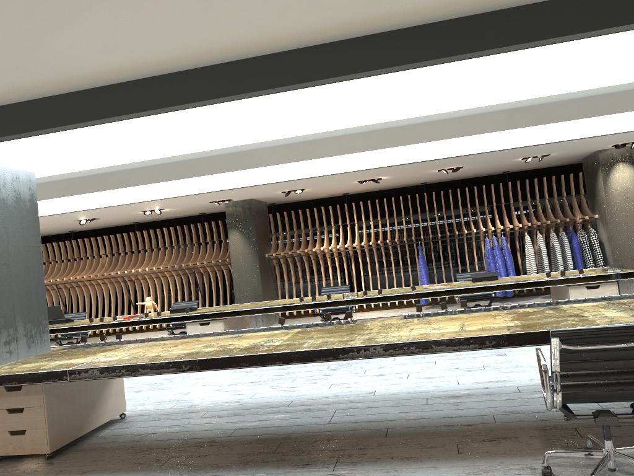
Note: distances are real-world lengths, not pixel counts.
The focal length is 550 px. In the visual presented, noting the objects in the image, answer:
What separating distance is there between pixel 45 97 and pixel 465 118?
432 cm

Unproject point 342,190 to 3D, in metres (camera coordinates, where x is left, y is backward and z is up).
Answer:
(-0.56, -12.34, 0.85)

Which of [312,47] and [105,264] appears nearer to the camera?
[312,47]

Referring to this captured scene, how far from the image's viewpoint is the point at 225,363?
383cm

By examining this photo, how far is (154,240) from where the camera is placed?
45.2 ft

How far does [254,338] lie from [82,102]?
7.54 ft

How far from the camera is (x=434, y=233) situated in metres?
19.1

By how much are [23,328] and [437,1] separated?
4530 mm

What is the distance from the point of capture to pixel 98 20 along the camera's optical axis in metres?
2.98

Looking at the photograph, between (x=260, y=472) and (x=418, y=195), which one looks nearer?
(x=260, y=472)

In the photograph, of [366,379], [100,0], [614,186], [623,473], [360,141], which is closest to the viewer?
[100,0]

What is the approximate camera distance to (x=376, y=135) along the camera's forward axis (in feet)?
21.2

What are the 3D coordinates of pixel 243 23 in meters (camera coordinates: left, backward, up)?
(0.43, -3.22, 1.20)

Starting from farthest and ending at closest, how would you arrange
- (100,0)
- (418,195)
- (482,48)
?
(418,195) → (482,48) → (100,0)

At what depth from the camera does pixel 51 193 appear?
730 cm

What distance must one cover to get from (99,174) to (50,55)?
402cm

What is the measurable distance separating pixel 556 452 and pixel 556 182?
1648 cm

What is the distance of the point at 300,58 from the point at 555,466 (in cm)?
298

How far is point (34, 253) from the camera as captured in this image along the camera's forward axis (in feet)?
17.6

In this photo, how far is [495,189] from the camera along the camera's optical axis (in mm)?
18166

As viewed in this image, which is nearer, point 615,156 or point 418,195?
point 615,156

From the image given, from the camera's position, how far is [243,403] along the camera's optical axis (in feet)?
18.0

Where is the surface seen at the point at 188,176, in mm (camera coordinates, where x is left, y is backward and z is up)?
(1620, -6920, 650)
